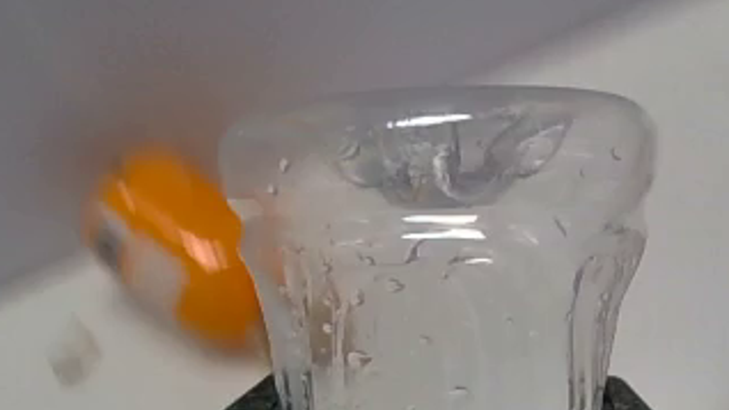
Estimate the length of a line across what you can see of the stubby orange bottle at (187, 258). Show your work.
Actual span ≈ 10.3 cm
Edges: (117, 166), (260, 354)
Apparent span = √((260 − 117)² + (354 − 166)²) = 236 px
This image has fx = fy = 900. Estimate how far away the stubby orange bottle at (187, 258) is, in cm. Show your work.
Depth = focal length × actual span ÷ apparent span = 900 × 10.3 ÷ 236 = 39.3 cm
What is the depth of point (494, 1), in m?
0.47
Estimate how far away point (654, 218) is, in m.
0.43
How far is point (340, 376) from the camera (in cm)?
16.1
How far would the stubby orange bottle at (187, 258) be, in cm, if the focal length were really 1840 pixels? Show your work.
Depth = focal length × actual span ÷ apparent span = 1840 × 10.3 ÷ 236 = 80.3 cm
